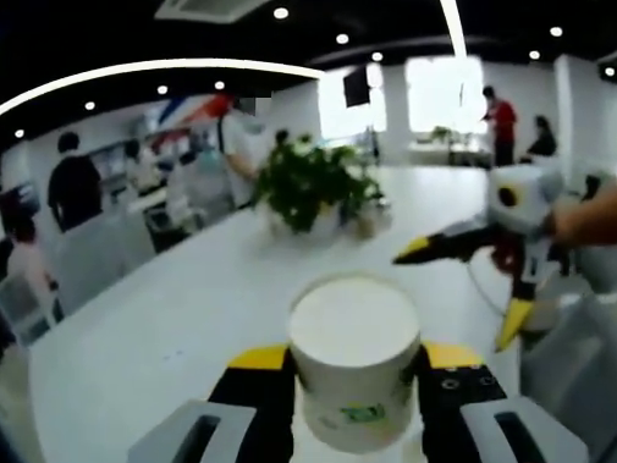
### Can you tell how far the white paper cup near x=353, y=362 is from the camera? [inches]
Around 2.9 inches

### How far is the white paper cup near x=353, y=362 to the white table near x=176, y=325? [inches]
Around 23.3 inches

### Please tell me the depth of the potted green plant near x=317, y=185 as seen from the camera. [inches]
Around 27.9 inches

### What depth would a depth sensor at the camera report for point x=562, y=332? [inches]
Around 8.1 inches

